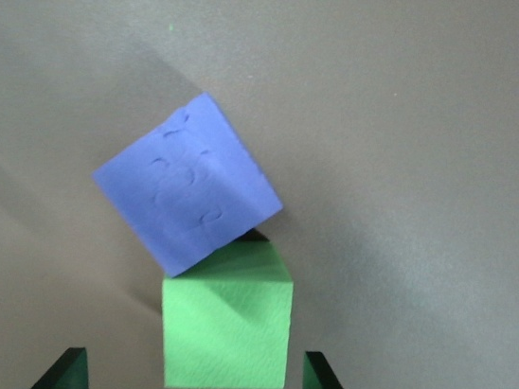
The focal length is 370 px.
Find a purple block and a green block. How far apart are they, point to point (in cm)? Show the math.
Purple block: pixel (187, 185), depth ≈ 15.7 cm
Green block: pixel (227, 327), depth ≈ 17.7 cm
Difference across the image ≈ 6.8 cm
Depth difference = 17.7 - 15.7 = 2.0 cm
Distance = √(difference across the image² + depth difference²) = √(6.8² + 2.0²) = 7.1 cm
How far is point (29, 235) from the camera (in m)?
0.23
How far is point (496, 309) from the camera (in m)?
0.23
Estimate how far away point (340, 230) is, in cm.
22.3
